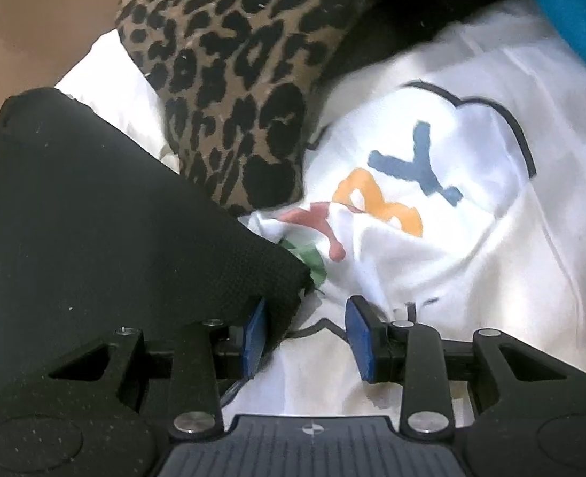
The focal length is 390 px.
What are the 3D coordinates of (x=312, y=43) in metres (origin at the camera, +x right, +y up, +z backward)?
(0.008, 0.079, -0.147)

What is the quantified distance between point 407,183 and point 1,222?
0.366m

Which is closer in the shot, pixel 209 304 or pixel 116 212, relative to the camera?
pixel 209 304

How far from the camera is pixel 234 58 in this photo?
173 millimetres

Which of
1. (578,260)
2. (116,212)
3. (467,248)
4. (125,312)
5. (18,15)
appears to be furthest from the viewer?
(18,15)

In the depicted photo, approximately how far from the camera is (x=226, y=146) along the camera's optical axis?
0.186 metres

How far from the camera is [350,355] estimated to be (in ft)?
0.461

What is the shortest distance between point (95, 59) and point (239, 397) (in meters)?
0.400

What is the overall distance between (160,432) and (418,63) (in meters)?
0.177

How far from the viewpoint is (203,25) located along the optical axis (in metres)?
0.178

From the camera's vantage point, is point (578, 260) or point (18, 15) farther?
point (18, 15)

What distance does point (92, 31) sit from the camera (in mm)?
403

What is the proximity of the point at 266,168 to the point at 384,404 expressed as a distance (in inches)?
4.04

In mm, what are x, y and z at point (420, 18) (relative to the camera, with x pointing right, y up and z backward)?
(60, 104, -160)

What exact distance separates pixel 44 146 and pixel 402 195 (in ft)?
1.053

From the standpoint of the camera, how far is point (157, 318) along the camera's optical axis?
0.157m

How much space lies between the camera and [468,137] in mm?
145

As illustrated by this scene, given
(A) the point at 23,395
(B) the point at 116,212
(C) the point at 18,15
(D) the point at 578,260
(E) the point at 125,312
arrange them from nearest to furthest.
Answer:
(A) the point at 23,395 < (D) the point at 578,260 < (E) the point at 125,312 < (B) the point at 116,212 < (C) the point at 18,15

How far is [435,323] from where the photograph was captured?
4.92 inches

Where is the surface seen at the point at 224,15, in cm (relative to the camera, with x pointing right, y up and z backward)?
(-3.5, 10.9, -17.1)

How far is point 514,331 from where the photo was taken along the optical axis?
0.108 meters

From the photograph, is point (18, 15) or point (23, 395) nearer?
point (23, 395)

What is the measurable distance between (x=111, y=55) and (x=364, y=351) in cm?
39.7
